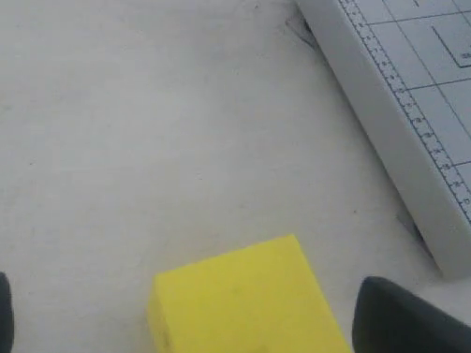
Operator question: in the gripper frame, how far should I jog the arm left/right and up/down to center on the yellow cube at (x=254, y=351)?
You'd move 2.4 cm to the right and 3.6 cm down.

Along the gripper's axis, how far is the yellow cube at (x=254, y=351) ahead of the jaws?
About 2.8 cm, forward only.

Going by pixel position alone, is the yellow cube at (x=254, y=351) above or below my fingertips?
The yellow cube at (x=254, y=351) appears below the fingertips in the photo.

